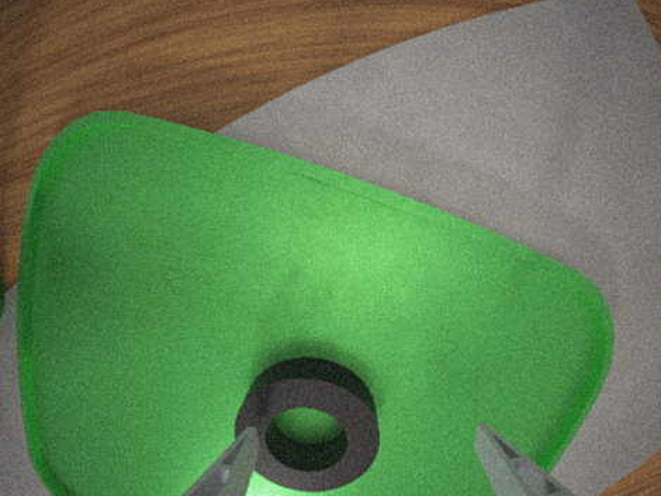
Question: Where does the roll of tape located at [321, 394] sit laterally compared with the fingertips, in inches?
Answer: left 0.7

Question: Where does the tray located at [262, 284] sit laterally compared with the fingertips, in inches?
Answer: left 1.6

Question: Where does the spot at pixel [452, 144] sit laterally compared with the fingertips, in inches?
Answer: right 1.3

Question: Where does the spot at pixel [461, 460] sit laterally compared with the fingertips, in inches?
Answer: right 1.9

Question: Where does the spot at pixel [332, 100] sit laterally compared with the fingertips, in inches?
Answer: left 0.5

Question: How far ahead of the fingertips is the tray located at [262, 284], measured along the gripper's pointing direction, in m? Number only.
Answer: 0.024

